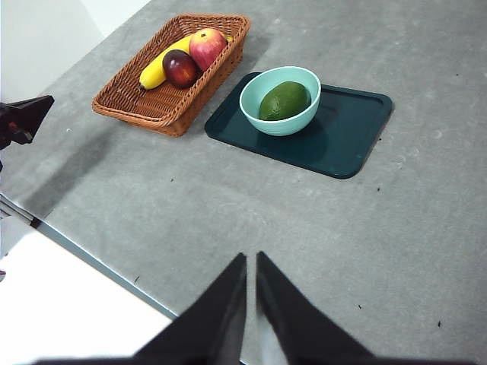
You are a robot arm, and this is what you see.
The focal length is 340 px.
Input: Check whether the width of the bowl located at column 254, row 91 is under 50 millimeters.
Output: no
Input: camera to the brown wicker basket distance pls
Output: 531 millimeters
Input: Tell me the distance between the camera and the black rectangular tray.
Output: 487 millimeters
